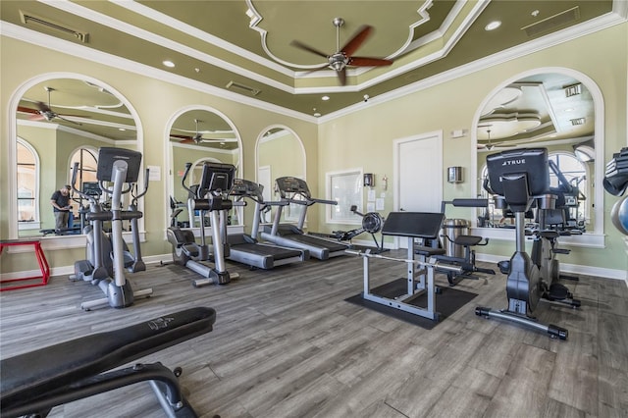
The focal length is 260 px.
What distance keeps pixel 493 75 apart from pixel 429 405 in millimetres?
5532

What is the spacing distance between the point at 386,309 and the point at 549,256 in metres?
2.08

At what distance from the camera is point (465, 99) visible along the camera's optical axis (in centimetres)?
513

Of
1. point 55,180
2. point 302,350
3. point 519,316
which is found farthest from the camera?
point 55,180

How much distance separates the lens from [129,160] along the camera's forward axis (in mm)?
3057

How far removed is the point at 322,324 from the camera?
239 centimetres

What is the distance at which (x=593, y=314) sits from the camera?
2.54 m

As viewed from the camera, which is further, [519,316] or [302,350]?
[519,316]

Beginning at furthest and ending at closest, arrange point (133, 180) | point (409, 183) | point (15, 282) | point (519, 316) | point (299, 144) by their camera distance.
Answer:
point (299, 144), point (409, 183), point (15, 282), point (133, 180), point (519, 316)

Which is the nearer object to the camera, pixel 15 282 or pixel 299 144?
pixel 15 282

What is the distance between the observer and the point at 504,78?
15.4 ft

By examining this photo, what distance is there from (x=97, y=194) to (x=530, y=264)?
506 cm

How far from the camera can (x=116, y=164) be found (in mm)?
2887

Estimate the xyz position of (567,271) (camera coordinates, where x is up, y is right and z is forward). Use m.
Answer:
(-0.96, 3.92, 4.09)

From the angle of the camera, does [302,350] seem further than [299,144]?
No

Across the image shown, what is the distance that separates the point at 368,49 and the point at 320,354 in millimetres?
4866

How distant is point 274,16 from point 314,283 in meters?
3.92

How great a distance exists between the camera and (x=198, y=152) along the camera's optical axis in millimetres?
6387

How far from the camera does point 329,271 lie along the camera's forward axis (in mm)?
4266

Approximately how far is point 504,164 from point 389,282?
2003 millimetres

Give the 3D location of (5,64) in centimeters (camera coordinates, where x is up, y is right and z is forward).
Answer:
(207, -441, 378)

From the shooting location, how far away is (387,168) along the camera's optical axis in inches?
253

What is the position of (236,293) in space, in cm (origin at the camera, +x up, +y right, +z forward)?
(-104, -95, 324)
